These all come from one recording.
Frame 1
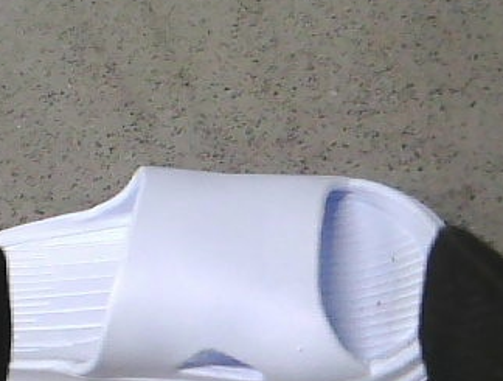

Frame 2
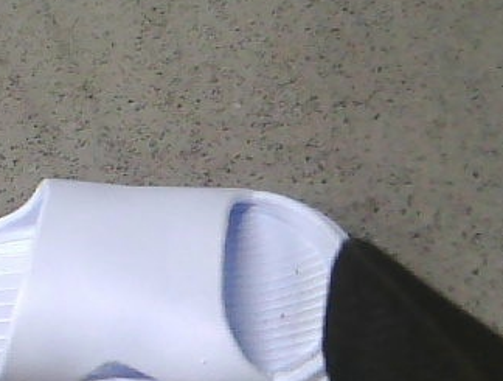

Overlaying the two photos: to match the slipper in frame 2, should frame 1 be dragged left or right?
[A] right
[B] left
B
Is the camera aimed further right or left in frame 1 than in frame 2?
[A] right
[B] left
B
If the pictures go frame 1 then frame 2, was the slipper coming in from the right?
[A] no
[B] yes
B
